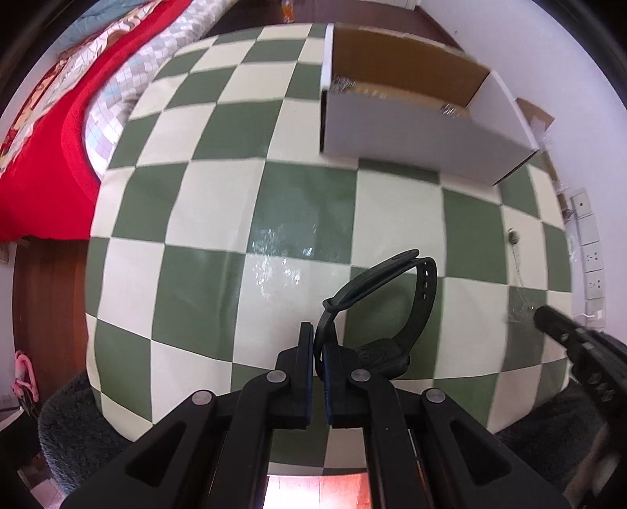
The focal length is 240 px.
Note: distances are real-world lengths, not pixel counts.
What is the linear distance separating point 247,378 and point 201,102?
27.3 cm

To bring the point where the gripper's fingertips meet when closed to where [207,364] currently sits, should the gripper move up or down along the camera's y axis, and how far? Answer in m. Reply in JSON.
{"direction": "down", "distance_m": 0.038}

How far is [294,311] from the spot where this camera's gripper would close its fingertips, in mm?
33

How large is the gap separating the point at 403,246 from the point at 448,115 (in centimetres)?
10.1

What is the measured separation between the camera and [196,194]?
0.175m

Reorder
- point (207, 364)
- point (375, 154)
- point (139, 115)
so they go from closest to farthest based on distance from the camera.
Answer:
point (207, 364)
point (375, 154)
point (139, 115)

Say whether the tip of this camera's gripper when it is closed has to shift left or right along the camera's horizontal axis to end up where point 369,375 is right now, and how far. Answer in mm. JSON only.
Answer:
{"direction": "right", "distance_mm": 19}

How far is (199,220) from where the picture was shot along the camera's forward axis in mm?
171

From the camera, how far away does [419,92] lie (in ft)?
0.657

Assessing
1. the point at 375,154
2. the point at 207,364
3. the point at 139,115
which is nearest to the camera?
the point at 207,364

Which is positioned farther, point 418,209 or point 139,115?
point 139,115

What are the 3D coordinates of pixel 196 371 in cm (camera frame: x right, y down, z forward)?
(-8.8, 7.9, 15.1)

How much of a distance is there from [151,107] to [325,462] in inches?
16.30

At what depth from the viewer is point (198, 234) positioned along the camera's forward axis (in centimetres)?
16.9

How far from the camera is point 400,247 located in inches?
6.68

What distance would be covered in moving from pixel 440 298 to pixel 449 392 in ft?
0.256

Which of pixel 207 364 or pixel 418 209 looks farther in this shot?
pixel 418 209

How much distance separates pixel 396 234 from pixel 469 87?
20.9 centimetres

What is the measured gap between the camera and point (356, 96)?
116 millimetres

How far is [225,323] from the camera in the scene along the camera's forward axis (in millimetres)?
158

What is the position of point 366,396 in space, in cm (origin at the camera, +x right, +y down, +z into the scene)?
(1.6, 4.2, 6.7)

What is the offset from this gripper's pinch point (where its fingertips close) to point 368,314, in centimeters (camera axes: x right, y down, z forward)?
(3.7, -0.1, 3.0)

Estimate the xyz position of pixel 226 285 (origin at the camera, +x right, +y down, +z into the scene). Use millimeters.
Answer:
(-63, 14, 163)

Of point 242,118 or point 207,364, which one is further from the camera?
point 242,118

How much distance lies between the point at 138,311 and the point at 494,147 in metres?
0.313

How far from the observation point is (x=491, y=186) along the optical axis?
0.598 ft

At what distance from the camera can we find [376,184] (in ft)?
0.585
